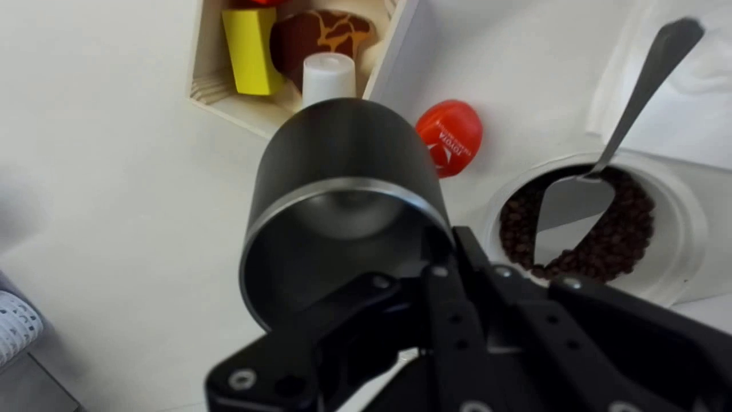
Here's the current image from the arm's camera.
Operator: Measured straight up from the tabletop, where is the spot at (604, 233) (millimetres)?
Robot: 21 mm
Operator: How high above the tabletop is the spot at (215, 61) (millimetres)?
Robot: 40 mm
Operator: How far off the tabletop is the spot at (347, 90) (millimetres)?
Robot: 36 mm
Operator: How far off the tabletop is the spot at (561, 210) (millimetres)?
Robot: 26 mm
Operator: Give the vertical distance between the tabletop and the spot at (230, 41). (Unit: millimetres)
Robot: 35 mm
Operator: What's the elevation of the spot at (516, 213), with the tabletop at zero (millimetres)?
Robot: 19 mm
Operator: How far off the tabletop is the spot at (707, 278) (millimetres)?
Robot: 0 mm
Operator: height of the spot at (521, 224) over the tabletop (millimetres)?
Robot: 19 mm
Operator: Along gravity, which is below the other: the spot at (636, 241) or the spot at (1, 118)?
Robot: the spot at (1, 118)
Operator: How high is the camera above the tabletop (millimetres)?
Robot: 337 mm
